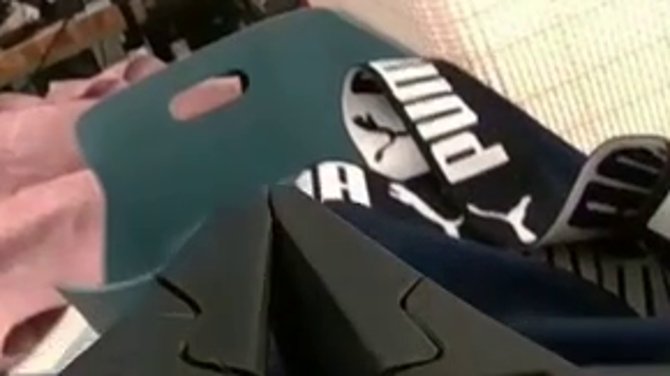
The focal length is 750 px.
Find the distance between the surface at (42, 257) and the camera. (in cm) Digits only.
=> 54
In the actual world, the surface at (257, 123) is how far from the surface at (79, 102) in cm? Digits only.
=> 20
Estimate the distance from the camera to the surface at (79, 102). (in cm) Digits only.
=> 64
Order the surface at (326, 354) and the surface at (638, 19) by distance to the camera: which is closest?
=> surface at (326, 354)
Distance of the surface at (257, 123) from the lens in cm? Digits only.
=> 53
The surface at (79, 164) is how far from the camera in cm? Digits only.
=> 62
